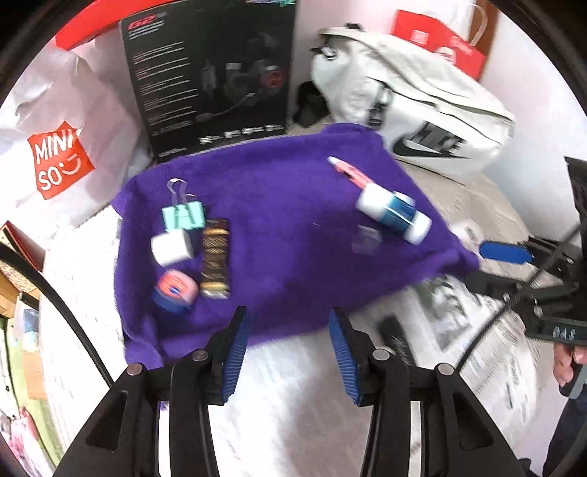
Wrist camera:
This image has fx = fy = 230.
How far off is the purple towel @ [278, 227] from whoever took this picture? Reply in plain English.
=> From the lens, the purple towel @ [278, 227] is about 226 millimeters away.
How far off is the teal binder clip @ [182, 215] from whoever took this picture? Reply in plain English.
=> From the lens, the teal binder clip @ [182, 215] is about 210 millimeters away.
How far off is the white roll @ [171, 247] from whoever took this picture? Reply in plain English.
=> From the lens, the white roll @ [171, 247] is about 180 millimeters away.
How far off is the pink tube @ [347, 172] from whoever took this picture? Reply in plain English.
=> From the lens, the pink tube @ [347, 172] is about 265 millimeters away.
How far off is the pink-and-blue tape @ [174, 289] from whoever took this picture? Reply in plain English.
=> From the lens, the pink-and-blue tape @ [174, 289] is about 167 millimeters away.
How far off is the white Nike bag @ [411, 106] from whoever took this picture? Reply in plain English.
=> From the lens, the white Nike bag @ [411, 106] is about 227 millimeters away.
